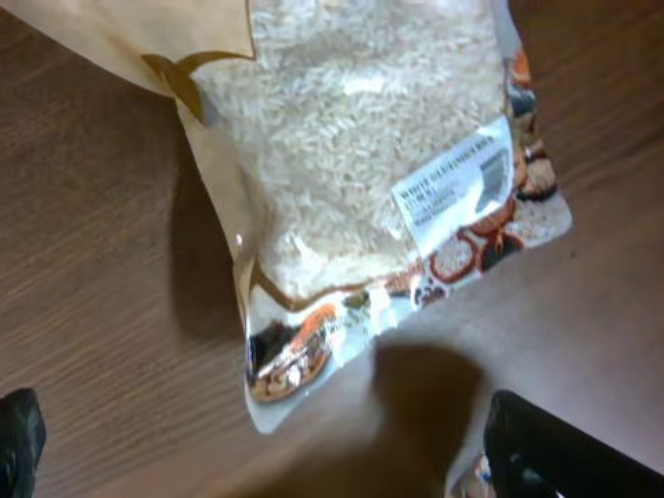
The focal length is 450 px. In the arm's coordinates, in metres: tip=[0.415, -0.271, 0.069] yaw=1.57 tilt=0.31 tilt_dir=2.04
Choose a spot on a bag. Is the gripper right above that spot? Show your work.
Bag: at (357, 98)
Spot straight below the gripper: (209, 286)
Offset right in the image ≈ 0.044 m
Offset up in the image ≈ 0.065 m
Image right, in the arm's axes = (cos(yaw), sin(yaw)) = (cos(1.57), sin(1.57)) = (0.001, 1.000)
Image up, in the arm's axes = (-sin(yaw), cos(yaw)) = (-1.000, 0.001)
Move = offset right · image right + offset up · image up = 0.044 · (0.001, 1.000) + 0.065 · (-1.000, 0.001) = (-0.065, 0.044) m
Goal = tip + move = (0.415, -0.271) + (-0.065, 0.044) = (0.350, -0.227) m
Length of the move = √((-0.065)² + 0.044²) = 0.078 m
Lined up (within 0.02 m)? 0.078 ≥ 0.02, so no
